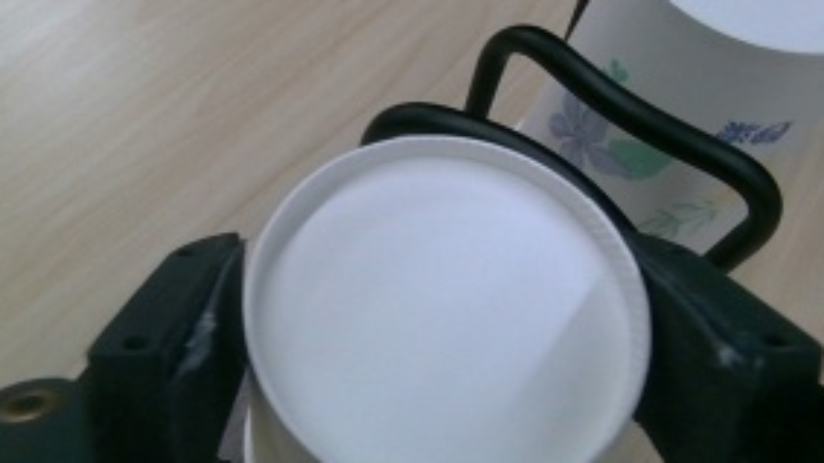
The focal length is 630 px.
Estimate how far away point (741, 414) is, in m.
0.07
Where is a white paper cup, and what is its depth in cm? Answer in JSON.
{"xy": [446, 324], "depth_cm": 8.3}
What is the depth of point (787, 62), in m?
0.12
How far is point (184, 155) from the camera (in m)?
0.27
